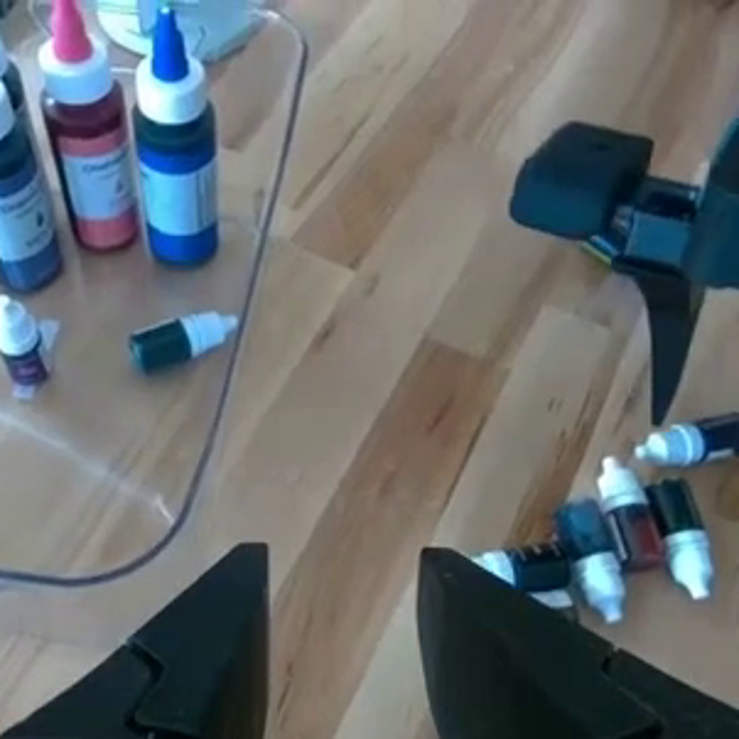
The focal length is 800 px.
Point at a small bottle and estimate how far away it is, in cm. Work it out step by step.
Position in the image: (84, 96)
Endpoints: (47, 129), (123, 120)
Apparent size = √((123 - 47)² + (129 - 120)²) = 77 px
Actual size ≈ 3.3 cm
Depth = focal length · actual size / apparent size = 800 · 3.3 / 77 = 34.3 cm
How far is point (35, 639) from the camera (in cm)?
30.3
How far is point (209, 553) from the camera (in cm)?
32.3
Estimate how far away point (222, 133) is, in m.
0.44
